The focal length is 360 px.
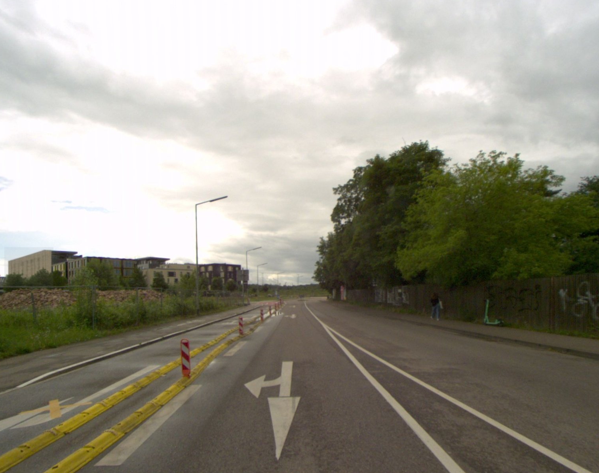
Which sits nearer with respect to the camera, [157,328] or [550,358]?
[550,358]

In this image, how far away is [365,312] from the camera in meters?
28.5

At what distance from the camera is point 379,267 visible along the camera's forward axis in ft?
81.6

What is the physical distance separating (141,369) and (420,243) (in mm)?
15884

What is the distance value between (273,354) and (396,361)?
3310 mm

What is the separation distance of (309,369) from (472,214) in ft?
43.6

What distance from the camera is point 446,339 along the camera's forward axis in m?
13.1

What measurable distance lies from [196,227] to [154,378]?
20719mm

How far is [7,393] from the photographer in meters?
6.13

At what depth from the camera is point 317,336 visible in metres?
13.5

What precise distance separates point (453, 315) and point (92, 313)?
1670cm

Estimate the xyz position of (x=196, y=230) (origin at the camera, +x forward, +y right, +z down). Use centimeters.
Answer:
(2693, -756, -33)

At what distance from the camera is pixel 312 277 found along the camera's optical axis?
6869 centimetres

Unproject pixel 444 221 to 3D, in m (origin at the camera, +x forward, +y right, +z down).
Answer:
(16.98, 6.63, -0.60)

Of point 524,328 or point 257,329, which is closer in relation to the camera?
point 524,328

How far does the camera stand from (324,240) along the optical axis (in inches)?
2664

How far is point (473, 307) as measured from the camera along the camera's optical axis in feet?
58.9

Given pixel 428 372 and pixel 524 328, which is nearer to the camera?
pixel 428 372

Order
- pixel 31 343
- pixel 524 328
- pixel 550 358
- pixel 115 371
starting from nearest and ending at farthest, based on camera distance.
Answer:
pixel 115 371 < pixel 550 358 < pixel 31 343 < pixel 524 328

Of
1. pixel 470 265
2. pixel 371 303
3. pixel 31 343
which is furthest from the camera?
pixel 371 303

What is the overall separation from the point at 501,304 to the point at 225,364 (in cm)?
1313

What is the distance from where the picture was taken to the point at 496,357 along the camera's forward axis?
30.2 ft

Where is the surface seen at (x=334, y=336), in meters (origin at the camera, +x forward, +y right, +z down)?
(13.45, 1.35, 3.87)
